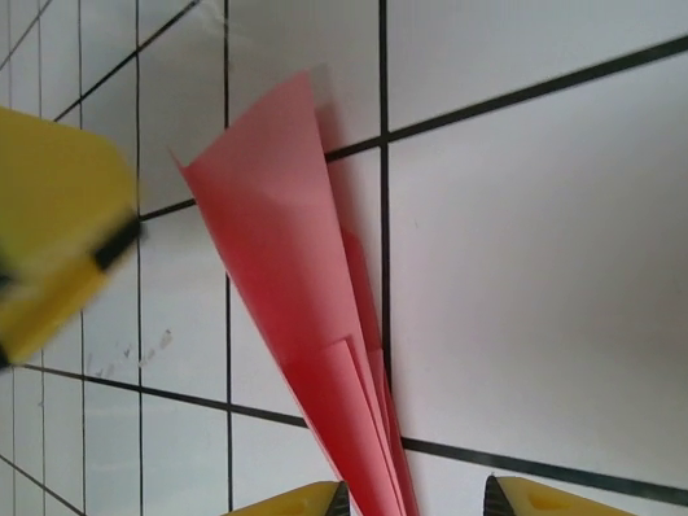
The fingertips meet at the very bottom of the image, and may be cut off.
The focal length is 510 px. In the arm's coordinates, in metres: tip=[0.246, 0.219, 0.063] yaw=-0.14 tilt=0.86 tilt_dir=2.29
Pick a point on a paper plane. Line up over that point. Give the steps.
Paper plane: at (297, 272)
Spot straight below the gripper: (552, 455)
Offset right in the picture ≈ -0.096 m
Offset up in the picture ≈ 0.058 m
Picture right, in the arm's axes = (cos(yaw), sin(yaw)) = (cos(-0.14), sin(-0.14)) = (0.990, -0.140)
Picture up, in the arm's axes = (-sin(yaw), cos(yaw)) = (0.140, 0.990)
Move = offset right × picture right + offset up × picture up = -0.096 × (0.990, -0.140) + 0.058 × (0.140, 0.990) = (-0.087, 0.071) m
Target = tip + move = (0.246, 0.219) + (-0.087, 0.071) = (0.159, 0.290) m
Distance to move = √((-0.087)² + 0.071²) = 0.112 m
Lined up to begin with (within 0.02 m)? 0.112 ≥ 0.02, so no
